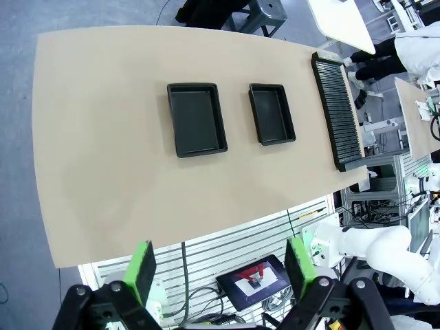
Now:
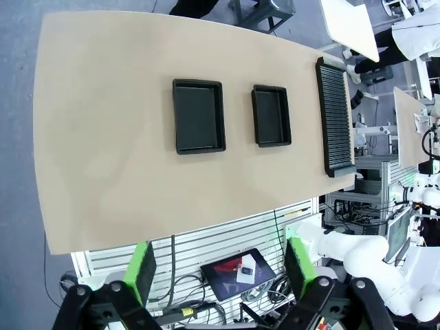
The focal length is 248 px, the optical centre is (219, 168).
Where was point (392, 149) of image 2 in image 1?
[403, 145]
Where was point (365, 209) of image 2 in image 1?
[383, 207]
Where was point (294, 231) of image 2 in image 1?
[312, 233]
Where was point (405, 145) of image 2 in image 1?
[414, 135]
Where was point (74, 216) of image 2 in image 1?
[77, 227]
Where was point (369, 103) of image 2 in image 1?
[374, 101]
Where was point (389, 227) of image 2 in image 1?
[409, 220]
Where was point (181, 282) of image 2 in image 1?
[196, 296]
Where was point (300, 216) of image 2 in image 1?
[317, 218]
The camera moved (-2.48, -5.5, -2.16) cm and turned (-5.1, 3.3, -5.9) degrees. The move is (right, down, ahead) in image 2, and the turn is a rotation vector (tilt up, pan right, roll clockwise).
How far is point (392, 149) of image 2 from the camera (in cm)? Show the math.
Match in image 1: (403, 145)
Lens distortion: too large to triangulate
Estimated depth: about 308.9 cm
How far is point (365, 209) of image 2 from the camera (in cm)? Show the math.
Match in image 1: (383, 207)
Lens distortion: too large to triangulate
Estimated depth: about 214.7 cm
